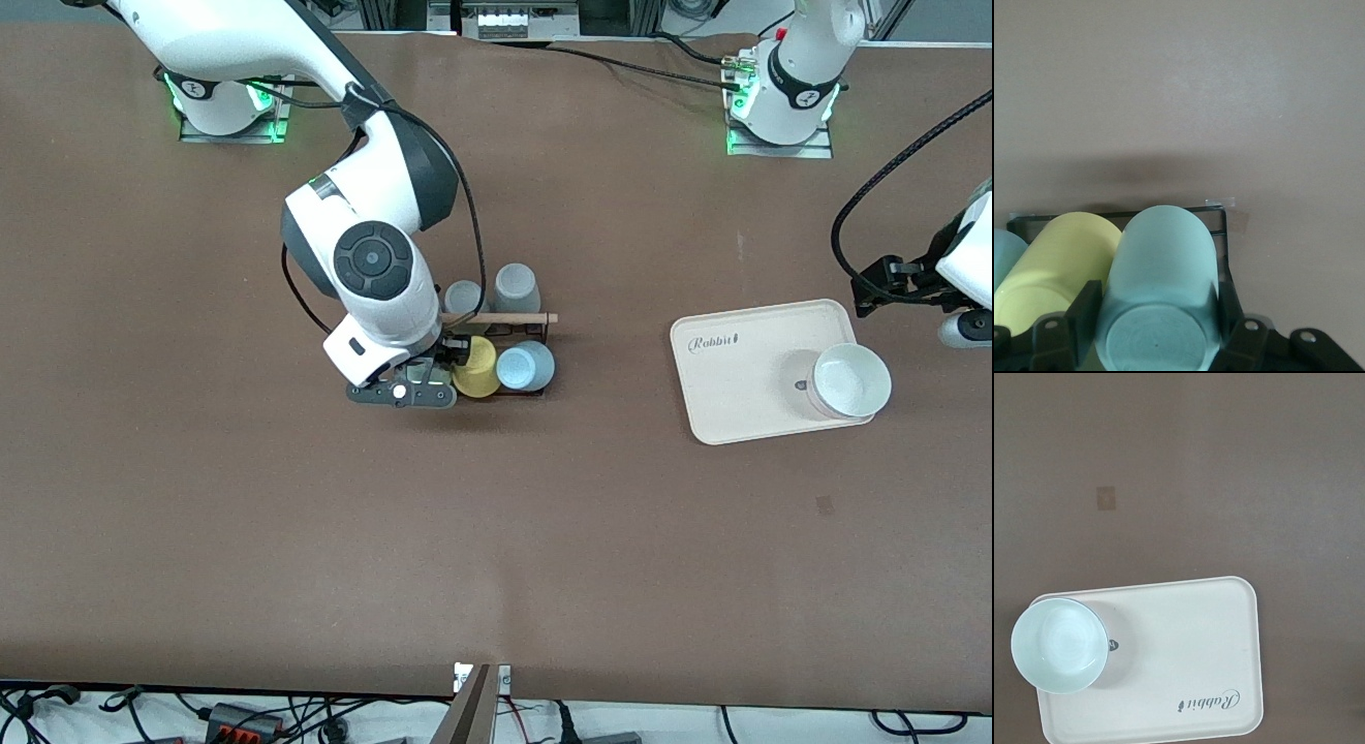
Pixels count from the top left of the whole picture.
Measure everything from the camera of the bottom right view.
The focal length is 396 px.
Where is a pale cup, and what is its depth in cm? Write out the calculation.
Position in the image: (1060, 646)
Opposite edges: (1012, 645), (1108, 645)
Size in pixels = 1108 - 1012 = 96 px
Real size ≈ 11.8 cm
Depth = focal length * real size / size in pixels = 396 * 11.8 / 96 = 48.7 cm
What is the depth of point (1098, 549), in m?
0.522
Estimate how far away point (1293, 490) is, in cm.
50.7
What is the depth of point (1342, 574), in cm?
52.1
